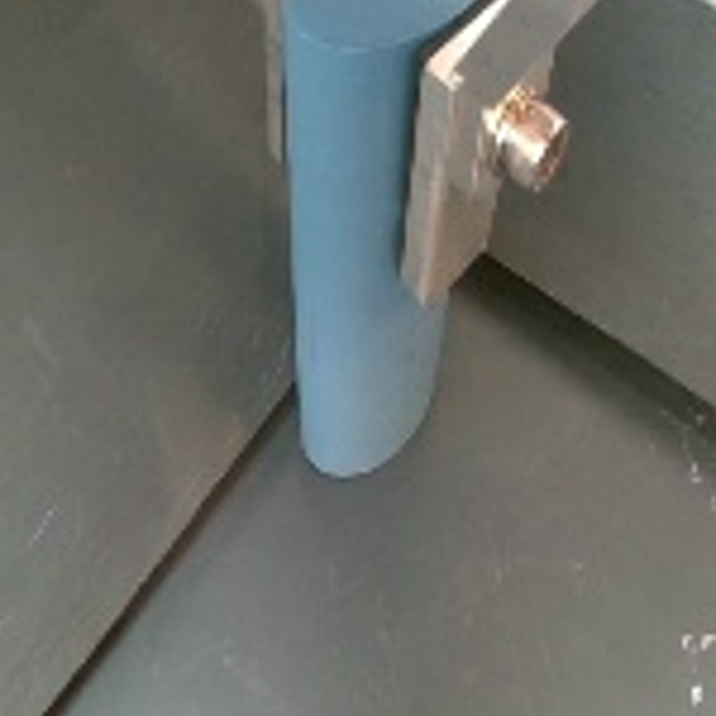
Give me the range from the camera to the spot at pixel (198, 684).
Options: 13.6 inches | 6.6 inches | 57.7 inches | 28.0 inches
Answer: 6.6 inches
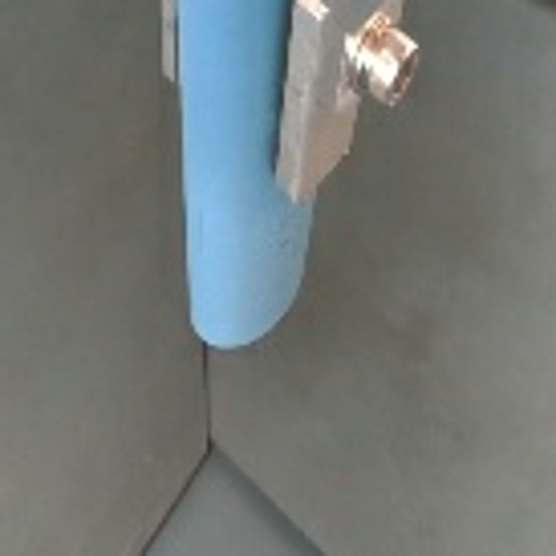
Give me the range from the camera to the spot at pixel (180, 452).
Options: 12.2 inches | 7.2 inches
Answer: 12.2 inches
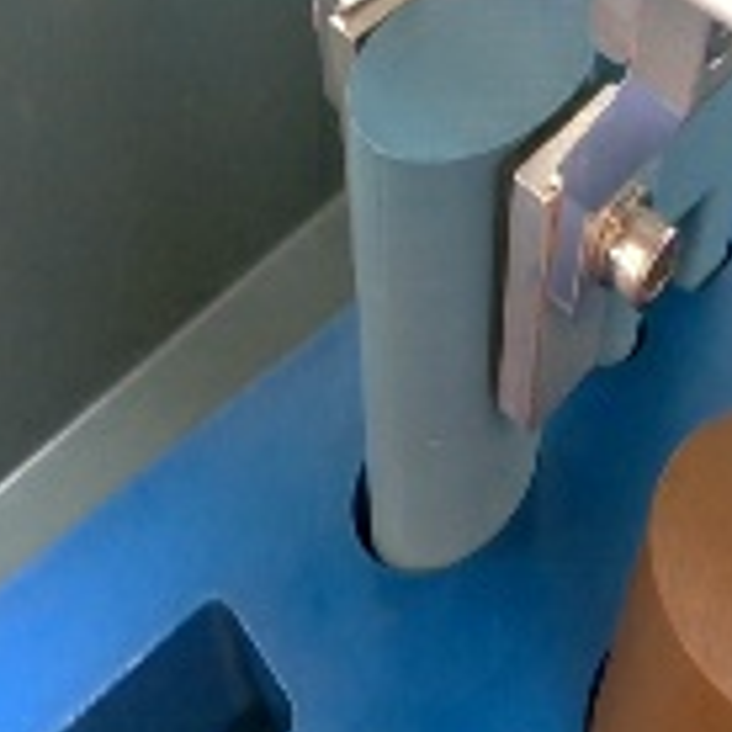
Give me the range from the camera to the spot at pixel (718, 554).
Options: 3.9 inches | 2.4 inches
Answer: 3.9 inches
